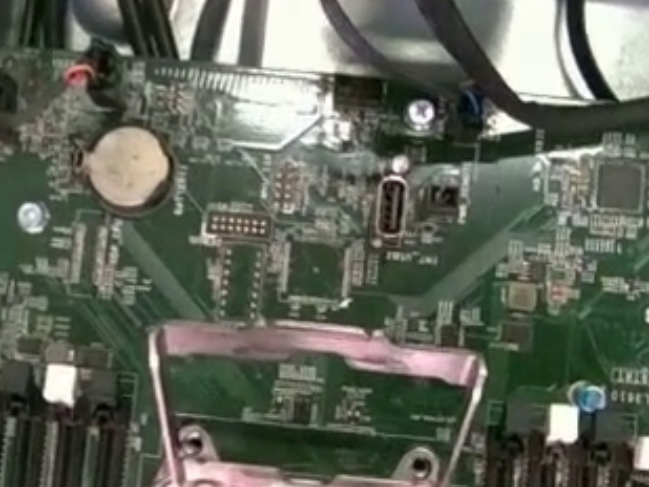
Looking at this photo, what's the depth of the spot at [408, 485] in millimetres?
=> 199 mm
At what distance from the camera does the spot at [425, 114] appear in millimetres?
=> 215 mm
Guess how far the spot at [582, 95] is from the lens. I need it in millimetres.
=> 232 mm
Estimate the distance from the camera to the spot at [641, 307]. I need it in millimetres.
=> 210 mm
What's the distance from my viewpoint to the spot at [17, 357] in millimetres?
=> 206 mm
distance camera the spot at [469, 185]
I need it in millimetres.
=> 214 mm
